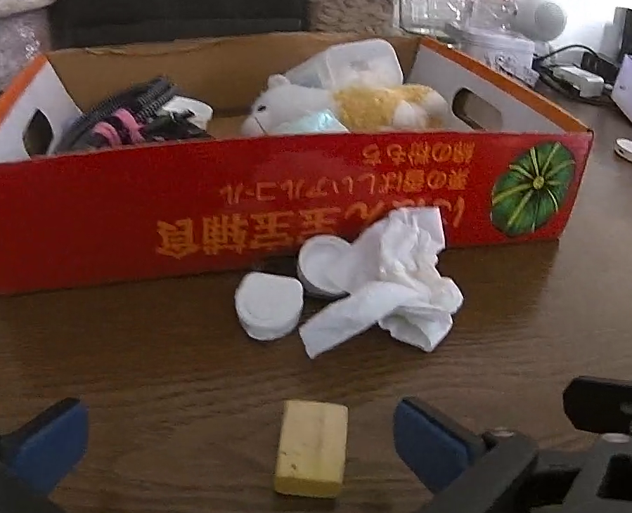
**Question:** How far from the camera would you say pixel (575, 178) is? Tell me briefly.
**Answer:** The camera depth at pixel (575, 178) is 27.7 cm.

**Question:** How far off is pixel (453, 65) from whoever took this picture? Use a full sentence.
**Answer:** In this image, the depth of pixel (453, 65) is roughly 39.9 cm.

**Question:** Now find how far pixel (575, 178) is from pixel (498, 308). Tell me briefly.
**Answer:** Going straight from pixel (498, 308) to pixel (575, 178) covers 9.8 cm.

